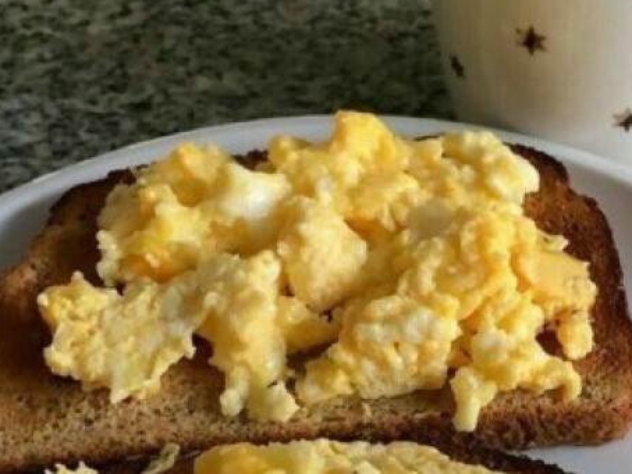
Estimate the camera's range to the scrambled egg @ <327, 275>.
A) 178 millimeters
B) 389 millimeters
B
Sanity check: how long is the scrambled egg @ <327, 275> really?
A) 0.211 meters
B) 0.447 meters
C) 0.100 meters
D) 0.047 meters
C
